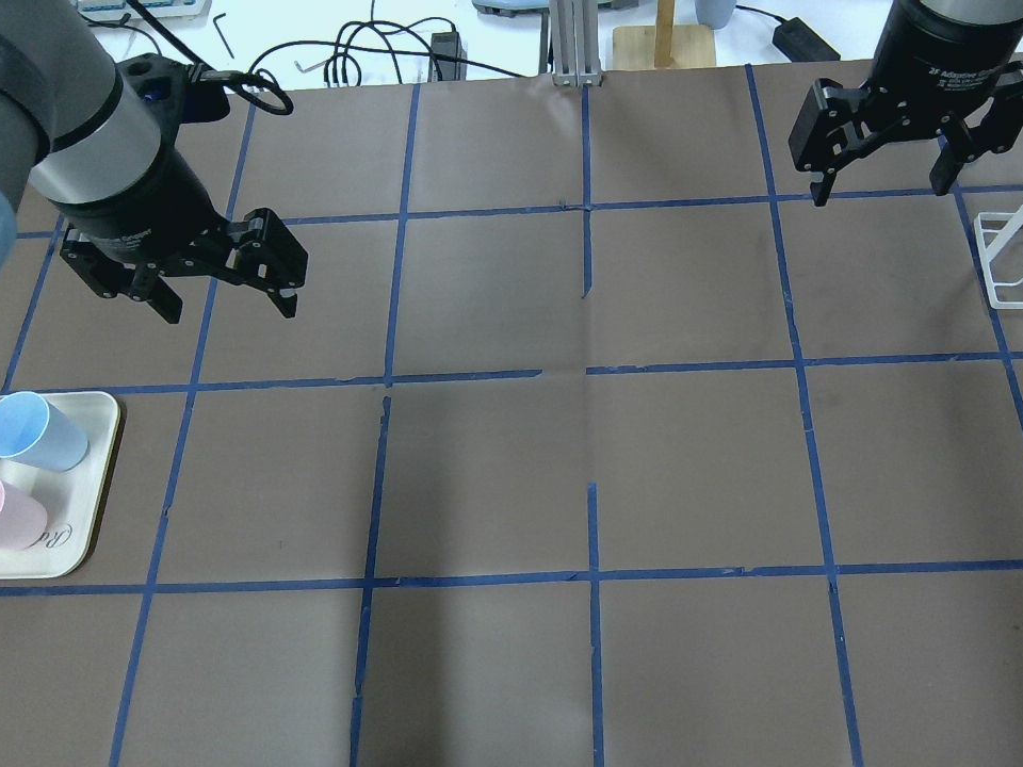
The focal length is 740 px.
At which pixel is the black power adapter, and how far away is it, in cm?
(794, 38), 116.3 cm
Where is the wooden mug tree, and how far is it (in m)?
(663, 44), 1.144 m
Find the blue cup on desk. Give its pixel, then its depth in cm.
(713, 14), 117.8 cm
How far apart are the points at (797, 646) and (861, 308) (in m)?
0.406
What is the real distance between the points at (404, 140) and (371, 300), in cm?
25.9
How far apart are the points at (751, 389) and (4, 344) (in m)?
0.936
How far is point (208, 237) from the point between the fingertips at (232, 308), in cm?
11.1
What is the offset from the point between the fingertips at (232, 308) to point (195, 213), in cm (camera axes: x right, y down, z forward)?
3.2, -4.7, -12.1
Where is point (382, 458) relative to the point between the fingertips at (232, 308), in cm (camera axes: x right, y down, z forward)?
4.8, 14.6, 27.0
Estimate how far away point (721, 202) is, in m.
0.974
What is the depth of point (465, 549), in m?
0.804
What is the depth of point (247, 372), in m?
0.907
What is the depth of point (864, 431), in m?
0.835
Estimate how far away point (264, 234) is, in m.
0.491
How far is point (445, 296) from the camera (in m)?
0.940
